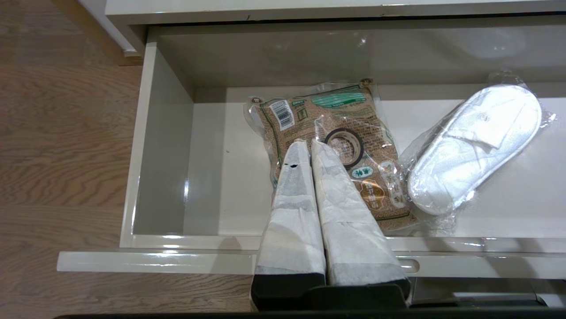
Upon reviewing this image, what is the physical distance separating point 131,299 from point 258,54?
80.4cm

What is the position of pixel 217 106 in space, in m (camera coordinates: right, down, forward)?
(-0.119, -0.106, 0.538)

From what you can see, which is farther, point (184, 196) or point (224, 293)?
point (224, 293)

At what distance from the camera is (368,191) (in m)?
0.445

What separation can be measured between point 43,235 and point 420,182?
1.104 meters

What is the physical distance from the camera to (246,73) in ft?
1.602

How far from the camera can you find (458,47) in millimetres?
407

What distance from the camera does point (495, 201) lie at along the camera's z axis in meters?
0.474

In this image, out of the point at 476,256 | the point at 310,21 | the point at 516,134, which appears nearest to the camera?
the point at 476,256

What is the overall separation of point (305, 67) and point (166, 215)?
31.6 centimetres

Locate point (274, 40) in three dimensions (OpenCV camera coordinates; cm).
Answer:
(-1.0, -16.8, 39.4)

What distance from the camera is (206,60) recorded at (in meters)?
0.446

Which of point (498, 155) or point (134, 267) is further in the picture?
point (498, 155)

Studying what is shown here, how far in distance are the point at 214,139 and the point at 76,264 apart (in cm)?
29.5

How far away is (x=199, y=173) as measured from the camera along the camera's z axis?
506 mm

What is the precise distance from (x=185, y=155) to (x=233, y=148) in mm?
83

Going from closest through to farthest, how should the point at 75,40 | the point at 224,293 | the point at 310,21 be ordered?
the point at 310,21 → the point at 224,293 → the point at 75,40

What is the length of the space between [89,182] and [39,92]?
41.7cm

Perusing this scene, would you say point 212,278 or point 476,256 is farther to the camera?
point 212,278

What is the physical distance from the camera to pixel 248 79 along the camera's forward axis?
20.26 inches

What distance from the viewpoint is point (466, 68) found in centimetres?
46.4

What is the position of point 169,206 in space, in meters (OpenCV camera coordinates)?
(-0.169, 0.065, 0.438)

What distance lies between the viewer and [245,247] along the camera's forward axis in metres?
0.313
